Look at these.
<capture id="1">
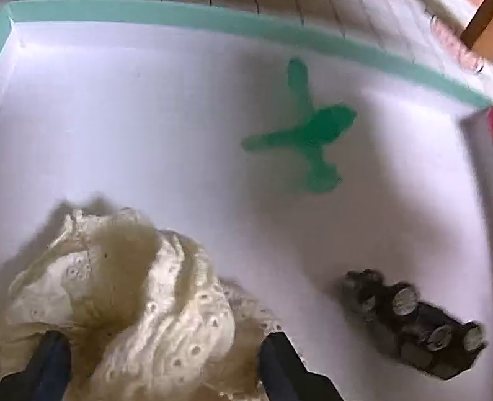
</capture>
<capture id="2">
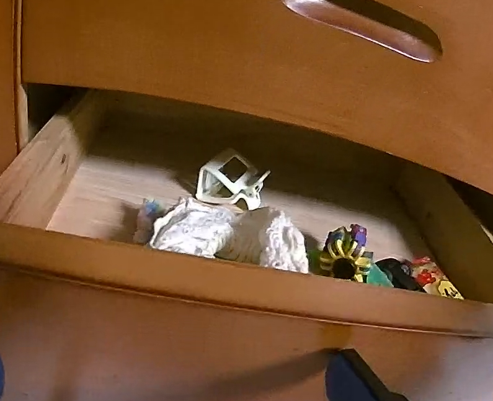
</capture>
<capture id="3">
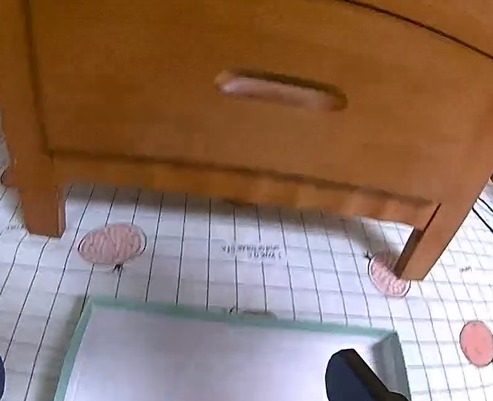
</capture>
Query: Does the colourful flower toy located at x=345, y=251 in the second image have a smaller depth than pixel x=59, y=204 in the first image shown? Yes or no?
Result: no
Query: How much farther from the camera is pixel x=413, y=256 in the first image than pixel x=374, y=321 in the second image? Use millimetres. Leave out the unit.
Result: 76
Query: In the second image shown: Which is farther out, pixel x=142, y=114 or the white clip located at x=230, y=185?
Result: pixel x=142, y=114
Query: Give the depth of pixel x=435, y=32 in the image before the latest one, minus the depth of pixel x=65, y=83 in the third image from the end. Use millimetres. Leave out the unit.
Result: 30
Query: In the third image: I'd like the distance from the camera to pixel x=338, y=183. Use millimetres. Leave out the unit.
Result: 351
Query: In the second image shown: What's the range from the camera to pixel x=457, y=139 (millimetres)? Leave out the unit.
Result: 231
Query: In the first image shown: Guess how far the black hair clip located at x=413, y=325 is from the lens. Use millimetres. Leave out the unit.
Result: 130
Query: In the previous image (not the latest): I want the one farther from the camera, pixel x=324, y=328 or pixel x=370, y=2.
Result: pixel x=370, y=2
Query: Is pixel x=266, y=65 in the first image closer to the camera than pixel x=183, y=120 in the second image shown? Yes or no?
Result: yes
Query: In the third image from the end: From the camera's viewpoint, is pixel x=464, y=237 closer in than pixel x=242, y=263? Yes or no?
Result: no
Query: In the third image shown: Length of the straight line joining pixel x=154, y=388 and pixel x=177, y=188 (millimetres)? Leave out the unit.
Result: 179
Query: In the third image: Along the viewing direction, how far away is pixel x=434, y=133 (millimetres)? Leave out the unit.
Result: 307
